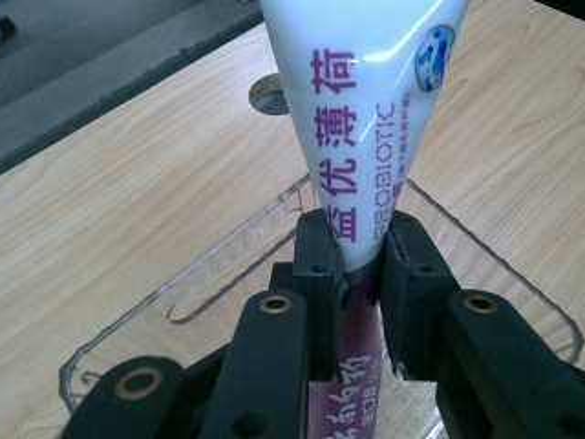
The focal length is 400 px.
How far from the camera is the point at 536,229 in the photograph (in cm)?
23.4

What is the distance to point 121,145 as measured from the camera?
299 millimetres

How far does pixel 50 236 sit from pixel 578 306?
0.319 m

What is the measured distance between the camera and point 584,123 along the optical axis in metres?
0.274

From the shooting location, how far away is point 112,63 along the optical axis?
1.315 m

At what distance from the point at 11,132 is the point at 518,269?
137.1 cm

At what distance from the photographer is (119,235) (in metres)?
0.258

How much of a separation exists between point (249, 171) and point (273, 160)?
0.060ft

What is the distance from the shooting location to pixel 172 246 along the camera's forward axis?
0.820 feet

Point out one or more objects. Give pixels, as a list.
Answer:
- clear plastic box [229, 266]

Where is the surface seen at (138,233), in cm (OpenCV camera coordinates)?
(-9.8, 0.9, 25.7)

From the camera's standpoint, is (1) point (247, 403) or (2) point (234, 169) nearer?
(1) point (247, 403)

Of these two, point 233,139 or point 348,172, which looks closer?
point 348,172

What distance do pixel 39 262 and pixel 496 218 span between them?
0.936ft

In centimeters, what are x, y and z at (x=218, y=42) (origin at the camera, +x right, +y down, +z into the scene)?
(-24.9, -59.7, 134.7)

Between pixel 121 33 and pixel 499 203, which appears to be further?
pixel 121 33

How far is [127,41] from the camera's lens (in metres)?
1.373

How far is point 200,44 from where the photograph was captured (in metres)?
1.337
